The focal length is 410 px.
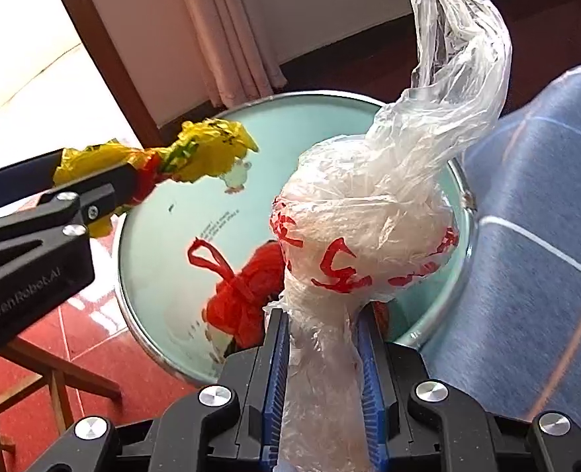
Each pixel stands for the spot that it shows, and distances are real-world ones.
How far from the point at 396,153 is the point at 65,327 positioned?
43.16 inches

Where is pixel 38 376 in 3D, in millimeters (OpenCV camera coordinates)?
(-507, 284, 669)

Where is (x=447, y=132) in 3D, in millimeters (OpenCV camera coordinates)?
(40, -26, 96)

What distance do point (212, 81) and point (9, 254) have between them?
1077 mm

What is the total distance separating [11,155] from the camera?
159.2 cm

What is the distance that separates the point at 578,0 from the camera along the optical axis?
55.66 inches

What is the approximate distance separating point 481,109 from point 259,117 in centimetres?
23.1

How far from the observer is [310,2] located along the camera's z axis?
109.6 cm

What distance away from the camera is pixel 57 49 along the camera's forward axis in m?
2.046

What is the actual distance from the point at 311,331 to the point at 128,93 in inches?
43.82

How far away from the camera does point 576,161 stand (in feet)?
0.630

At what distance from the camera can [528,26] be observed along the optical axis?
132.9cm

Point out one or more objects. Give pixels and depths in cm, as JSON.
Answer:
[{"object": "red plastic bag", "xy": [249, 292], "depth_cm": 32.3}, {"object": "wooden stool", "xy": [34, 359], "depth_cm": 60.4}, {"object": "basin", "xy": [163, 245], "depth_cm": 29.0}]

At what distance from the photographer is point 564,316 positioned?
149mm

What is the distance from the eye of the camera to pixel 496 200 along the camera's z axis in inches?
7.78

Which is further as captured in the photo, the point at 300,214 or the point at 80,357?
the point at 80,357

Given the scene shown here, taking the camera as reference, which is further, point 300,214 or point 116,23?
point 116,23

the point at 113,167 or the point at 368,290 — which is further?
the point at 113,167
